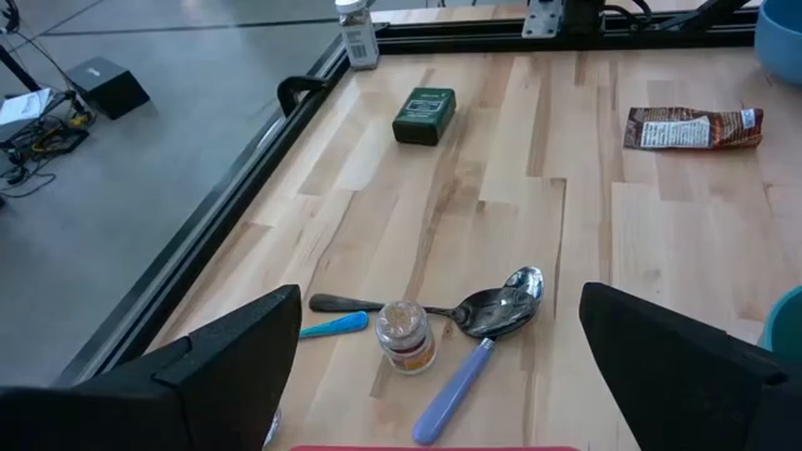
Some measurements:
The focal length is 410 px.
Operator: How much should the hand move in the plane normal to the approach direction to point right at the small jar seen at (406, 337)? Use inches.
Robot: 0.4 in to the left; 4.5 in down
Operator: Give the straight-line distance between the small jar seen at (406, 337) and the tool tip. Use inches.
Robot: about 7.4 in
